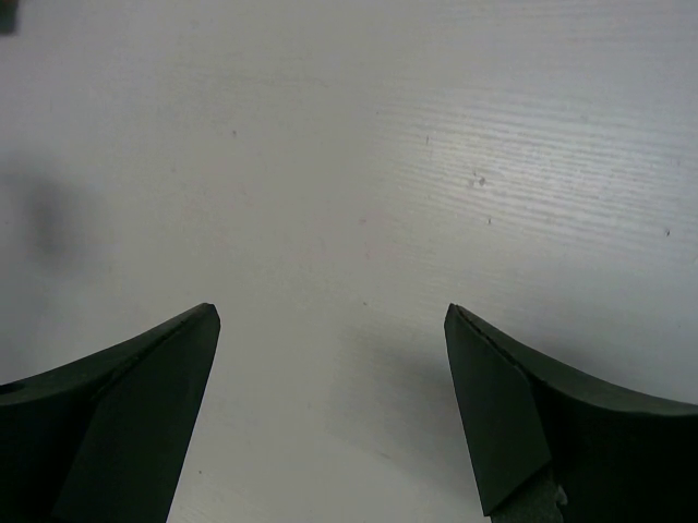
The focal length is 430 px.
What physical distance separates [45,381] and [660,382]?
24.1 centimetres

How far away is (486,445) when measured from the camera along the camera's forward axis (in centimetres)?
10.9

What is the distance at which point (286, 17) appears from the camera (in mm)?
295

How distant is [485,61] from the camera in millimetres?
233

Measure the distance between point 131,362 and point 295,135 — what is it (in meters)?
0.23

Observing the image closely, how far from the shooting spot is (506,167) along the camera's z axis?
9.06 inches

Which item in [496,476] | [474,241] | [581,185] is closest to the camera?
[496,476]

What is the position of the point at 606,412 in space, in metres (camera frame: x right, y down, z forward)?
(0.037, 0.021, 0.060)

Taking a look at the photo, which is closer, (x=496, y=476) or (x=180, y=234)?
(x=496, y=476)

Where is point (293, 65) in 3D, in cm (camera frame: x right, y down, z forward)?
(-3.8, -14.0, 29.3)

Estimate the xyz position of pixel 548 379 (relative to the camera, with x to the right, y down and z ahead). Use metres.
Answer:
(0.039, 0.022, 0.084)

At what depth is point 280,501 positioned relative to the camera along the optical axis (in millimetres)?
310

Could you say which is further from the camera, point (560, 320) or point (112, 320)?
point (112, 320)

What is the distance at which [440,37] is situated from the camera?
9.63 inches

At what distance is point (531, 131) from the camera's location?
0.733ft

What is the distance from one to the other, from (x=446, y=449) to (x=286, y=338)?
0.13m

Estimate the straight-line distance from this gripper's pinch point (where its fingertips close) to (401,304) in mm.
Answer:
119

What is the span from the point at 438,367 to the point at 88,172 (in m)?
0.38

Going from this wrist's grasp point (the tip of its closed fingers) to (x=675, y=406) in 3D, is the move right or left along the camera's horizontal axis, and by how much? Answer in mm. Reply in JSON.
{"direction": "right", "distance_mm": 59}

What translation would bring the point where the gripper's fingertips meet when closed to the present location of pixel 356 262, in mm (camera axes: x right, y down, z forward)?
(11, -20, 126)

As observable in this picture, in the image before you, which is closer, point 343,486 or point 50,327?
point 343,486

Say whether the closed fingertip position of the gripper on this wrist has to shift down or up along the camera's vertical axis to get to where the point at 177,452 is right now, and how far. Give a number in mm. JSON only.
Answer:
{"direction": "down", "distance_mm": 34}

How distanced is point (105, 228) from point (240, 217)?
169 millimetres

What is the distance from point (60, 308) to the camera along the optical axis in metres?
0.44

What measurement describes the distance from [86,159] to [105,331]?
0.551 feet

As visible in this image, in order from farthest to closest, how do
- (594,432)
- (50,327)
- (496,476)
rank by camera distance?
(50,327) → (496,476) → (594,432)

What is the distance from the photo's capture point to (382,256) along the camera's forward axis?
267 millimetres
